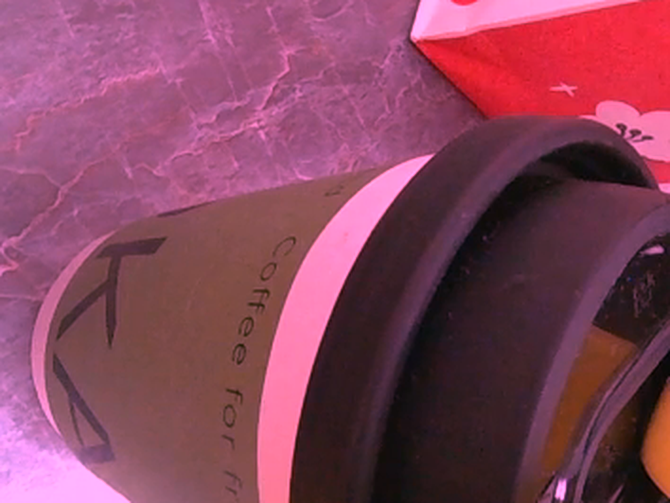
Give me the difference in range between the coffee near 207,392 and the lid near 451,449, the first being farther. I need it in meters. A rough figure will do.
0.02

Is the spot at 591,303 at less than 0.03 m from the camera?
No.

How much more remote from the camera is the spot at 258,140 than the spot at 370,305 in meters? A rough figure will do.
0.13

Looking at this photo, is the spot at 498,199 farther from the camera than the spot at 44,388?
No.

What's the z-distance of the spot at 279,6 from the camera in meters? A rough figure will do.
0.21

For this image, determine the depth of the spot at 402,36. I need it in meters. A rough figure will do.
0.25

